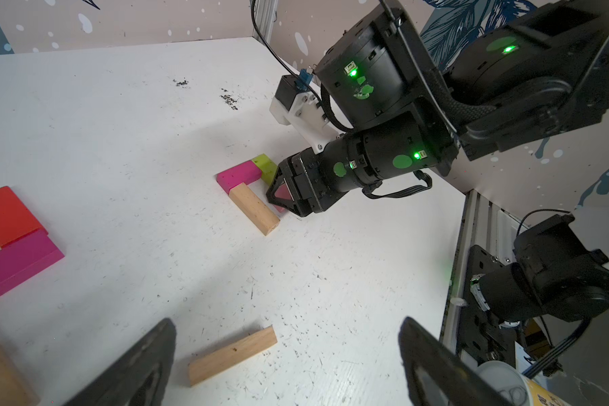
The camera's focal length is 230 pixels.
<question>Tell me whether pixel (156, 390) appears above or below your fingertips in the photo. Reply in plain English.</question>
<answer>Pixel (156, 390) appears below the fingertips in the photo.</answer>
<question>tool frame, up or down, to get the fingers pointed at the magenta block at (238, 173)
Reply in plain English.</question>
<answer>For pointing at the magenta block at (238, 173), the required vertical shift in the gripper's frame is down.</answer>
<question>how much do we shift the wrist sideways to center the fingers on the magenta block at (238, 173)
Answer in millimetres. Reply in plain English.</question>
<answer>Centering the tool tip on the magenta block at (238, 173) calls for a sideways translation of 67 millimetres left.</answer>
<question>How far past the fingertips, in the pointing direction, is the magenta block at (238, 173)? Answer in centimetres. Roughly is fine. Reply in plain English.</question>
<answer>Moving straight along its axis, the tool tip reaches the level of the magenta block at (238, 173) after 25 centimetres.</answer>
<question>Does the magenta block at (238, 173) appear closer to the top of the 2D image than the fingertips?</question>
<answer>Yes.</answer>
